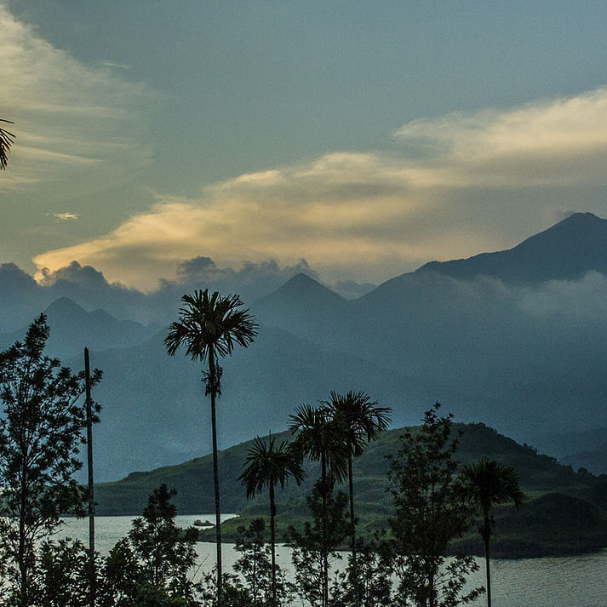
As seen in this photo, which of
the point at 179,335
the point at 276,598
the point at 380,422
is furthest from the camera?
the point at 276,598

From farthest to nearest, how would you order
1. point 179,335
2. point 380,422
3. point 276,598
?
point 276,598 > point 380,422 > point 179,335

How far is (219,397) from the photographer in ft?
149

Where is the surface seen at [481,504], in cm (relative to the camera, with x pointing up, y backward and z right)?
(-1087, -4571, 962)

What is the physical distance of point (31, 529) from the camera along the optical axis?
42840 millimetres

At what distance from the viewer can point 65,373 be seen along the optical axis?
44.5 meters

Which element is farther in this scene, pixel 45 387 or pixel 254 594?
pixel 254 594

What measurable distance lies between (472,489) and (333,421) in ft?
36.2

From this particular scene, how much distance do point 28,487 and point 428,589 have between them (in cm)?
2954

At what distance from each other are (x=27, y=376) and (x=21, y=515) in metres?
6.95

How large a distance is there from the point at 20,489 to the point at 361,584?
3186 cm

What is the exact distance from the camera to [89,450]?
1849 inches

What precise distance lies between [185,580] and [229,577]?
30.5 meters

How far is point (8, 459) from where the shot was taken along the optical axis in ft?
143

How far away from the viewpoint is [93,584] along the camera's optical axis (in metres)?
41.1

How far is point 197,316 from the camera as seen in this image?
42738 millimetres

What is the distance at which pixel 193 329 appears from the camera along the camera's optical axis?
42.6m

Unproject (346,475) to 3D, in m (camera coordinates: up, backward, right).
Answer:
(-11.47, -56.75, 2.84)

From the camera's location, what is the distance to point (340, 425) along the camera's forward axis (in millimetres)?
53541

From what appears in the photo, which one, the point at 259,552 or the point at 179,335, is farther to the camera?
the point at 259,552

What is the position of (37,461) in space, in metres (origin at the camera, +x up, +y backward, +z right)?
(-8.03, -43.68, -13.40)

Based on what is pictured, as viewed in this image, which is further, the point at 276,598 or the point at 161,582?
the point at 276,598

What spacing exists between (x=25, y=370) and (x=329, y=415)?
1957cm
